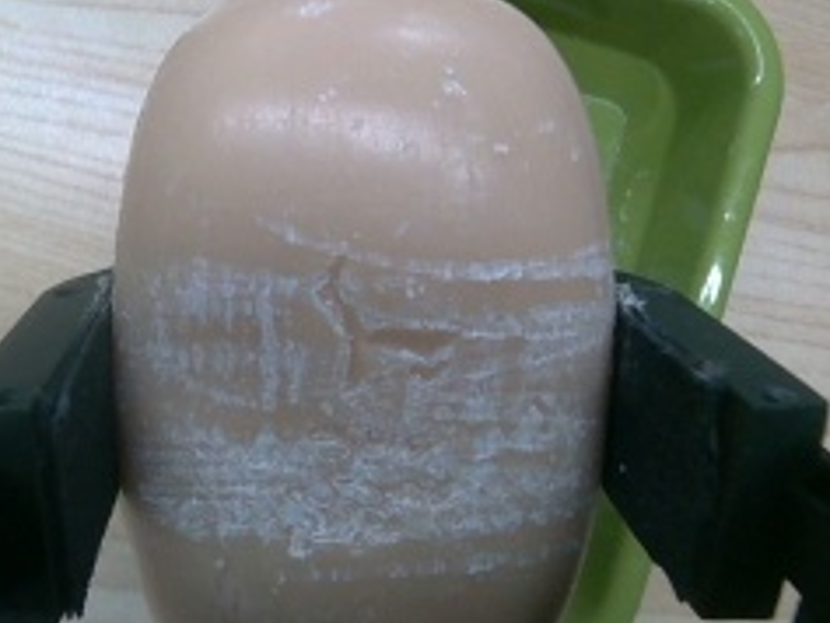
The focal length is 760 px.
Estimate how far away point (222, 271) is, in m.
0.066
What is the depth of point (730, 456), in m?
0.066
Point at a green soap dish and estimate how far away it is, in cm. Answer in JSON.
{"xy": [691, 75], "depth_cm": 14.1}
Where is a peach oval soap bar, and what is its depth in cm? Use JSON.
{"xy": [358, 316], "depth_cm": 6.5}
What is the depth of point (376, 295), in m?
0.065
